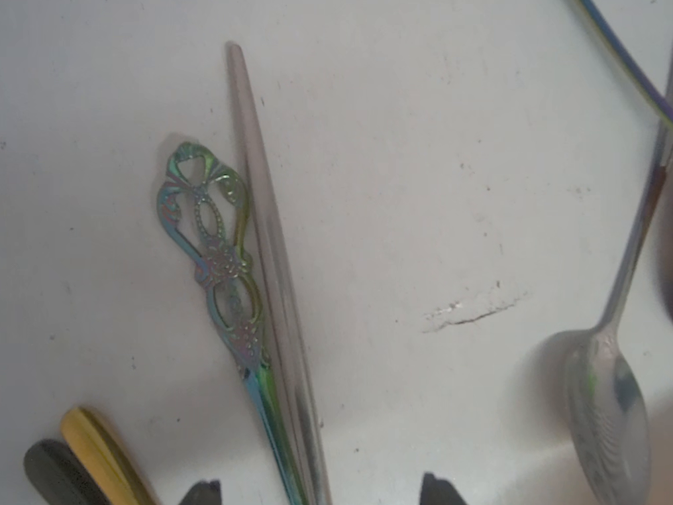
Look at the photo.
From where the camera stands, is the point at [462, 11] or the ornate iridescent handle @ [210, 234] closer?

ornate iridescent handle @ [210, 234]

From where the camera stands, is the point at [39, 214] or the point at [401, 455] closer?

point at [39, 214]

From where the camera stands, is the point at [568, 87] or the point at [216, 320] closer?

point at [216, 320]

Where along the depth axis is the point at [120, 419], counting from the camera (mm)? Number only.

126

